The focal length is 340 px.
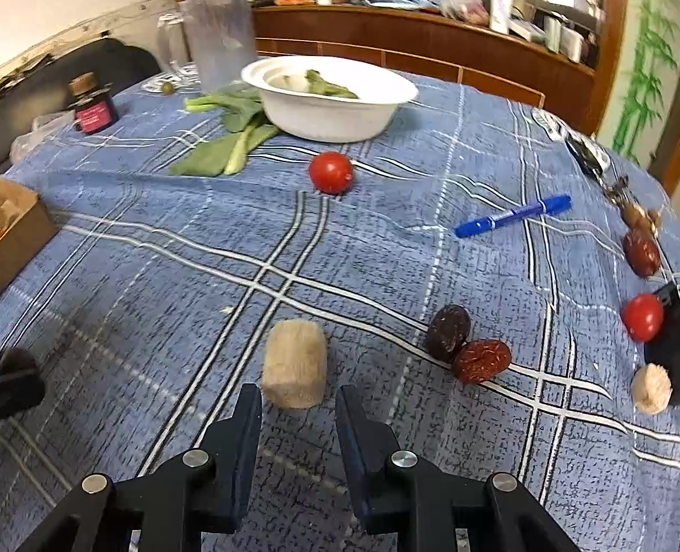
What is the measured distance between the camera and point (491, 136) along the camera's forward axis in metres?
0.304

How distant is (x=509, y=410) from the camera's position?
13.3 cm

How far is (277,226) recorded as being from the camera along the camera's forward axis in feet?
0.679

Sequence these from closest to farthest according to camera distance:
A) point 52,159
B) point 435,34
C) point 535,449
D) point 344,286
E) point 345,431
point 345,431 → point 535,449 → point 344,286 → point 52,159 → point 435,34

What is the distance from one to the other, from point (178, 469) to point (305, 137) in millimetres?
263

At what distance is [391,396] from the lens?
0.138m

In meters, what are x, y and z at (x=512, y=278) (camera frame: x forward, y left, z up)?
(0.170, -0.096, 0.001)

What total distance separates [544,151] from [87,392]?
1.424ft

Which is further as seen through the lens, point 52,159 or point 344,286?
point 52,159

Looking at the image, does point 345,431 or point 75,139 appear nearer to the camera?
point 345,431

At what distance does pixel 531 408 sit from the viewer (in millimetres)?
134

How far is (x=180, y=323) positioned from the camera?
0.518 ft

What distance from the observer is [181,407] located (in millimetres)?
129

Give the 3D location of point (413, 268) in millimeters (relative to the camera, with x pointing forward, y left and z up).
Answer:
(188, -42, 5)

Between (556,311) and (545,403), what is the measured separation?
0.059 meters

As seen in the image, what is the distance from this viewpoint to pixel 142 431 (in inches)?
4.72

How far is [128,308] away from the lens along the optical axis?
0.161 metres

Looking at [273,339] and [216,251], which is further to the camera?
[216,251]

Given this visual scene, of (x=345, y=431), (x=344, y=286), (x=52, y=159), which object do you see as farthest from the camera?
(x=52, y=159)

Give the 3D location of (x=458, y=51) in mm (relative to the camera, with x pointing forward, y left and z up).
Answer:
(620, -291, 520)

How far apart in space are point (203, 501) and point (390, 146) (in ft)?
0.917

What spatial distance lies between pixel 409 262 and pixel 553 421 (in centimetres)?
11.7

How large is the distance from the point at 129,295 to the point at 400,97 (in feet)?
0.821
